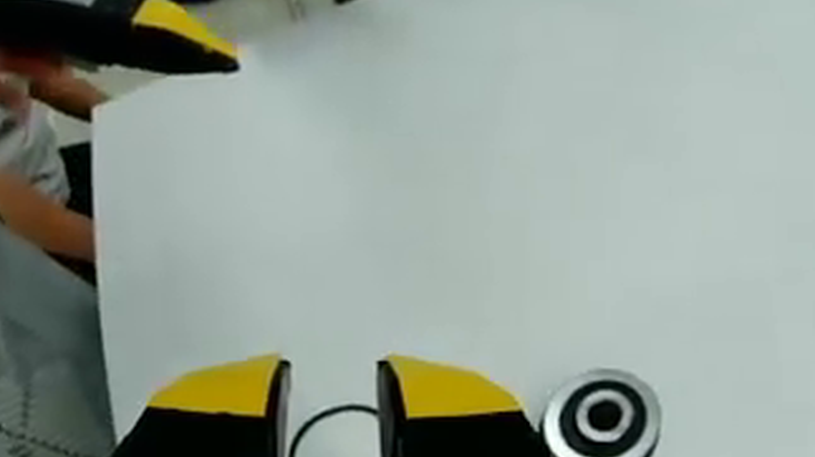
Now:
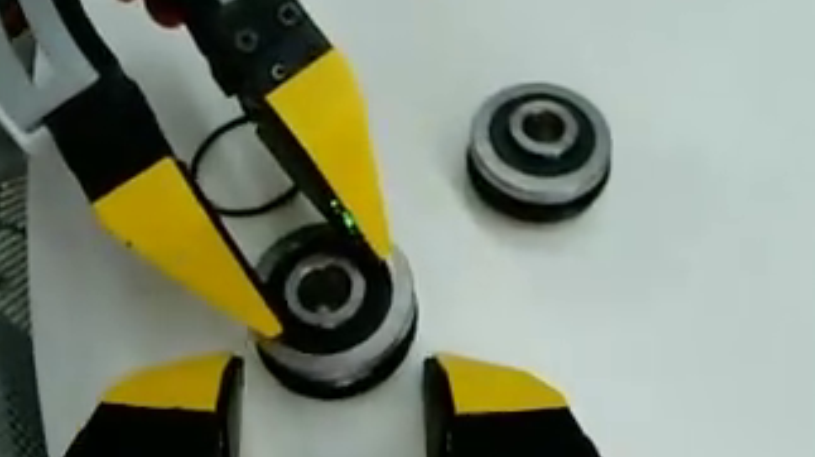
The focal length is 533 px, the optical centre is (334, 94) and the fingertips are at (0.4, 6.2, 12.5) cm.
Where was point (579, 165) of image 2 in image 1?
[635, 441]
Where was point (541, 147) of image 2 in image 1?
[604, 435]
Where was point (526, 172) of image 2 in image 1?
out of view
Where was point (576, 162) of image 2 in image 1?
[632, 440]
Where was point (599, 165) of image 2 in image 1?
[651, 432]
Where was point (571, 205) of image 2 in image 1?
out of view
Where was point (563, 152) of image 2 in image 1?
[622, 435]
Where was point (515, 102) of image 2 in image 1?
[580, 393]
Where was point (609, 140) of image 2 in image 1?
[657, 406]
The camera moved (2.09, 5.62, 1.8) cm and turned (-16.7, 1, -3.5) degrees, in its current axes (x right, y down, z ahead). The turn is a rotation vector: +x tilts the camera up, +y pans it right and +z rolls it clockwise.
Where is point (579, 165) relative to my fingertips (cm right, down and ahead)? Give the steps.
Same point in image 1: (635, 441)
Lens distortion: too large to triangulate
Depth by eye ≈ 13.3 cm
Right of the camera ≈ 6.6 cm
Down from the camera ≈ 1.9 cm
From the fingertips = (right, down, depth) − fingertips = (6.6, 1.9, 13.3) − (0.4, 6.2, 12.5) = (6.2, -4.3, 0.8) cm
Between the fingers? no
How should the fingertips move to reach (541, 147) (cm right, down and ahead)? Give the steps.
Same point in image 1: (604, 435)
Lens distortion: too large to triangulate
Depth by eye ≈ 13.6 cm
Right of the camera ≈ 5.6 cm
Down from the camera ≈ 1.4 cm
From the fingertips = (right, down, depth) − fingertips = (5.6, 1.4, 13.6) − (0.4, 6.2, 12.5) = (5.2, -4.8, 1.1) cm
Between the fingers? no
